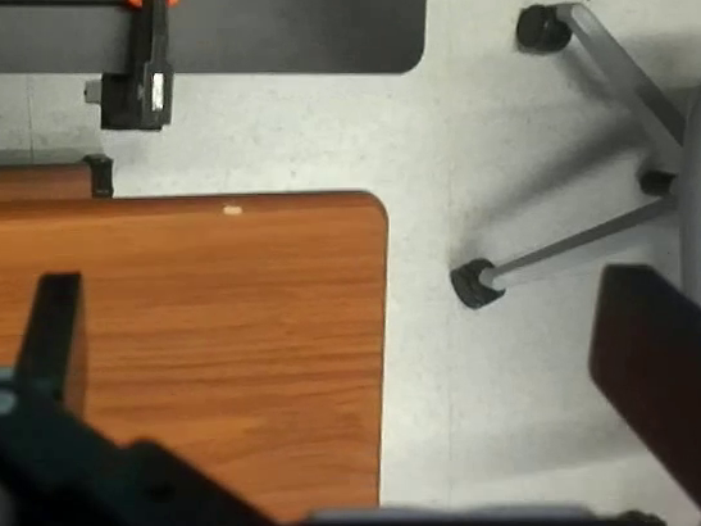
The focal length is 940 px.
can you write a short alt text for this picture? a downward view past a gripper's dark fingers, showing a wood-grain tabletop, a dark surface and wheeled chair legs on a pale floor.
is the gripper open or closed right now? it's open, with its two fingers spread wide apart.
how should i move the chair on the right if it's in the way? it's on casters, so just roll it gently aside along the floor instead of lifting it.
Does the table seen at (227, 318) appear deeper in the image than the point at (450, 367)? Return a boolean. False
